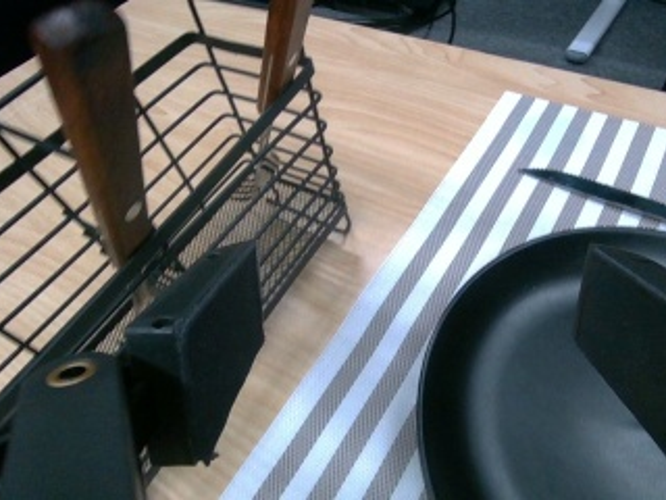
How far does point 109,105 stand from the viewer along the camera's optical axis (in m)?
0.103

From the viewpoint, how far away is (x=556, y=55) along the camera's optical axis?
1339 millimetres

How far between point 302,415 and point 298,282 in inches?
3.31

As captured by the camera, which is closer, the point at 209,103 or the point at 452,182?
the point at 452,182

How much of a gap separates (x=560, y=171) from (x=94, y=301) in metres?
0.288

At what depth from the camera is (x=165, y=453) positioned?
0.073 meters

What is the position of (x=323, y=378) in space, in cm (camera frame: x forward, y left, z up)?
(25.0, 0.4, -7.0)

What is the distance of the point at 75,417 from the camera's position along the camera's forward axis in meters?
0.056

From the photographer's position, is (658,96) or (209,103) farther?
(209,103)

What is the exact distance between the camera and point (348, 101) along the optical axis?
394 mm

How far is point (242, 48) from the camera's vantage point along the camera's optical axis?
0.732 ft

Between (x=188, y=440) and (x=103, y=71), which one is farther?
(x=103, y=71)

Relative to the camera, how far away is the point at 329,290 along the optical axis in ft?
0.930

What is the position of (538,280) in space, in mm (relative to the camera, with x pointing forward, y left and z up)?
(242, -114, -17)

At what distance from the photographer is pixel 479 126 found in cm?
34.7

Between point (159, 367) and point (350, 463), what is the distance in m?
0.179

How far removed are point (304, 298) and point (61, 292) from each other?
170 mm

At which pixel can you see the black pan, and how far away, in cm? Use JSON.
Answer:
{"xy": [581, 376], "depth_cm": 21.4}
